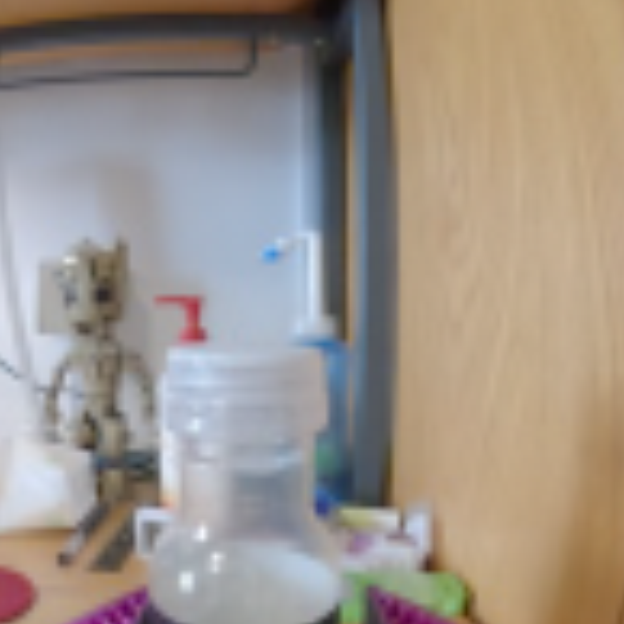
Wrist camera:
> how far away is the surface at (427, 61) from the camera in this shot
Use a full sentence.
Along the camera's viewing axis, the surface at (427, 61) is 0.41 meters out.
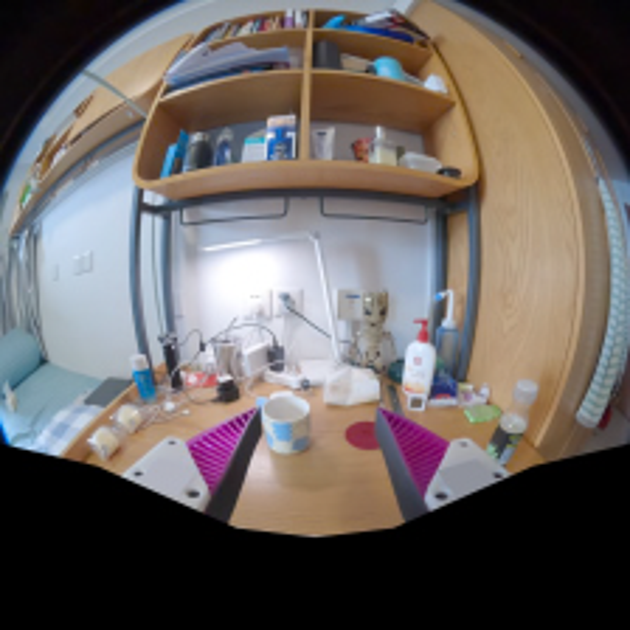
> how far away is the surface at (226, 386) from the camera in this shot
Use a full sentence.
Along the camera's viewing axis, the surface at (226, 386) is 0.54 meters out.
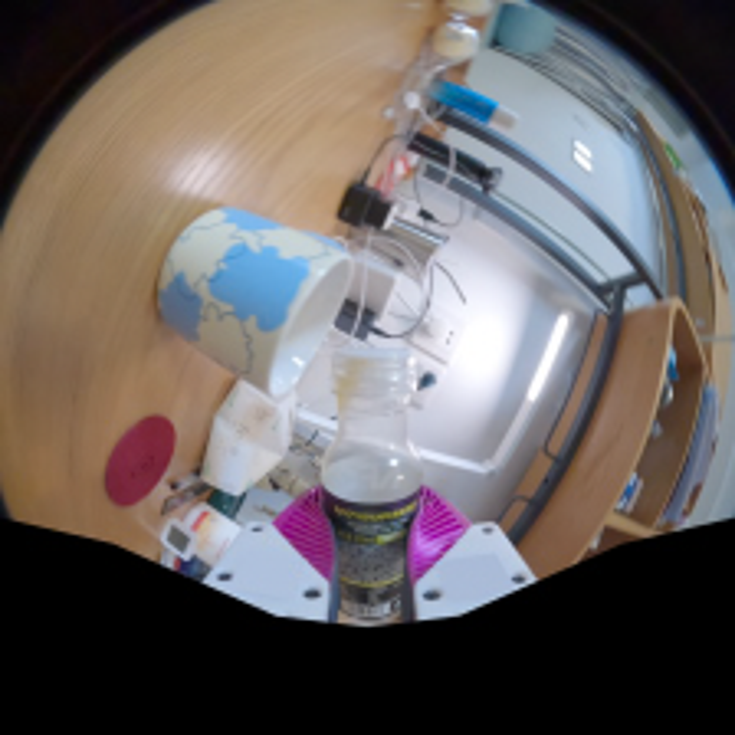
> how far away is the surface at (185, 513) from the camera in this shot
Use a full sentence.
Along the camera's viewing axis, the surface at (185, 513) is 0.28 meters out.
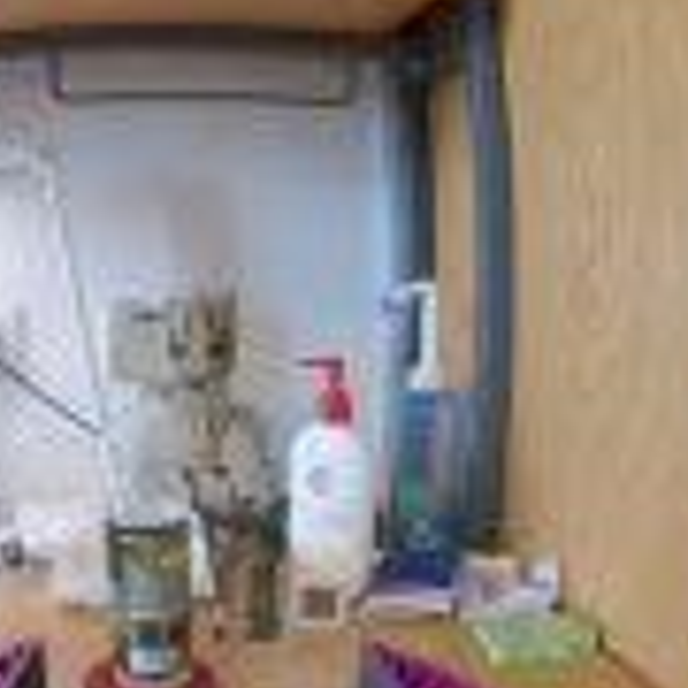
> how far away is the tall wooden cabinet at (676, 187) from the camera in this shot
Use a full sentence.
Along the camera's viewing axis, the tall wooden cabinet at (676, 187) is 0.39 meters out.
